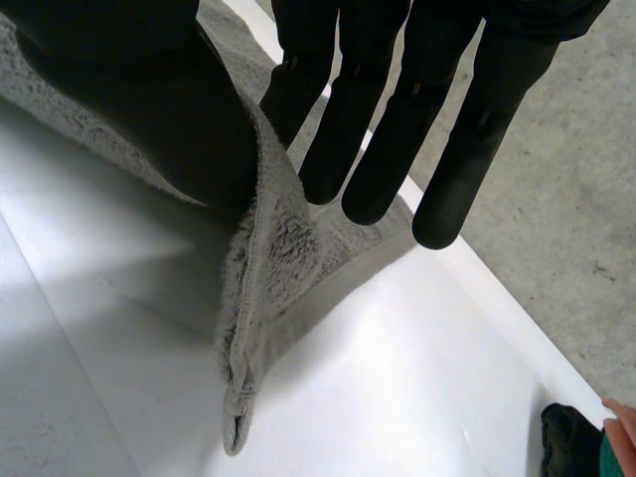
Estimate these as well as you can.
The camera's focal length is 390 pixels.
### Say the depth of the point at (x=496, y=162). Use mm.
It's about 563mm away.

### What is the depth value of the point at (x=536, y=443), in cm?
29.2cm from the camera.

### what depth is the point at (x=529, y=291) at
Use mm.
Estimated at 547mm.

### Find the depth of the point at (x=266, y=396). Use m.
0.162m from the camera.

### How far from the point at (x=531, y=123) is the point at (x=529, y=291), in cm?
Around 23.2cm, point to point.

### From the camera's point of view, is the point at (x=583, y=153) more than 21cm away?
yes

